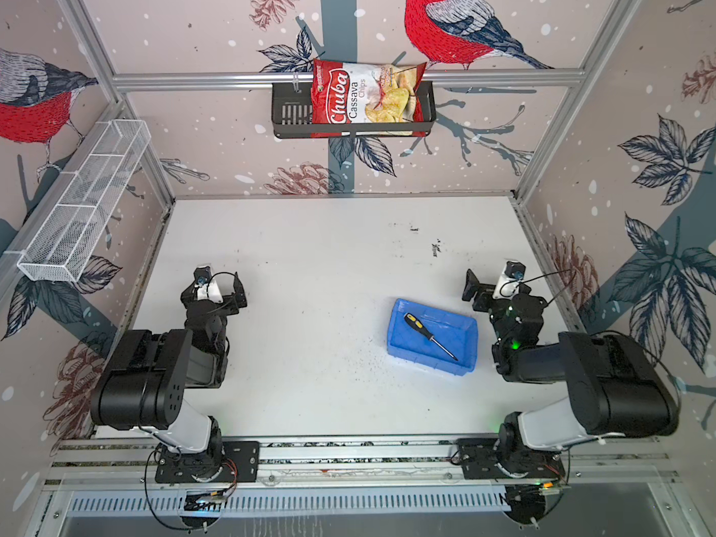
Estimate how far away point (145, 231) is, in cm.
117.8
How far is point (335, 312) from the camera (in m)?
0.97
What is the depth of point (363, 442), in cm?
78.1
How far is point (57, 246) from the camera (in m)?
0.71
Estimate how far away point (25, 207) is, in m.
0.71
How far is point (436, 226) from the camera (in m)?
1.16
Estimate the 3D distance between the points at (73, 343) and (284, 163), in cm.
73.0
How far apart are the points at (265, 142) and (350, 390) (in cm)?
72.6
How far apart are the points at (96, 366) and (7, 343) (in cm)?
27.4
